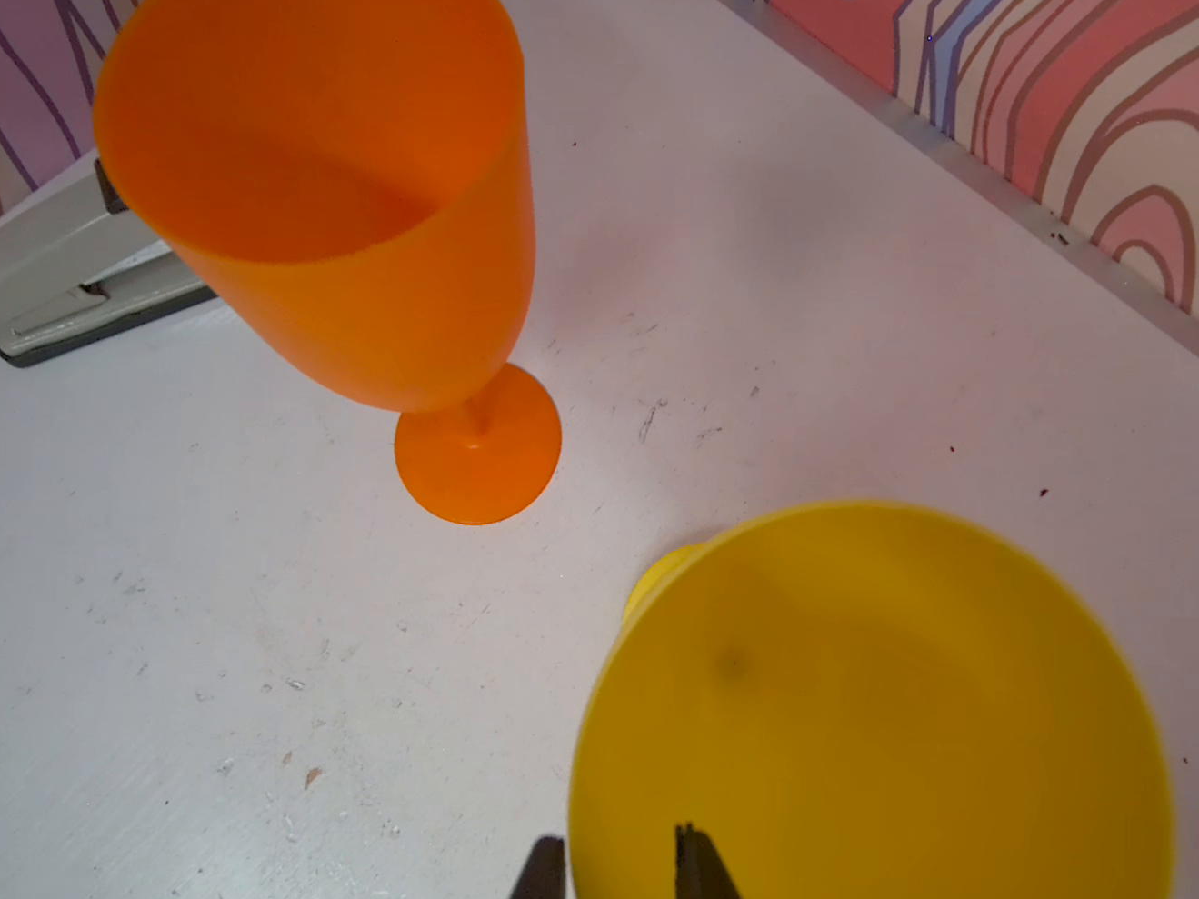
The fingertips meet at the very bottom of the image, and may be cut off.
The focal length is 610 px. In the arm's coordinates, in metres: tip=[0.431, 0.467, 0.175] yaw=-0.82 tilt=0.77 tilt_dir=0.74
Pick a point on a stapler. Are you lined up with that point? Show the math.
Stapler: pixel (74, 274)
Spot straight below the gripper: (604, 870)
Error right in the picture ~ -0.228 m
Error up in the picture ~ 0.197 m
Picture right, in the arm's axes = (cos(yaw), sin(yaw)) = (cos(-0.82), sin(-0.82)) = (0.682, -0.731)
Picture up, in the arm's axes = (-sin(yaw), cos(yaw)) = (0.731, 0.682)
Move = error right * picture right + error up * picture up = -0.228 * (0.682, -0.731) + 0.197 * (0.731, 0.682) = (-0.011, 0.301) m
Goal = tip + move = (0.431, 0.467) + (-0.011, 0.301) = (0.420, 0.768) m
Length of the move = sqrt((-0.011)**2 + 0.301**2) = 0.301 m
Lined up (within 0.02 m)? 0.301 >= 0.02, so no
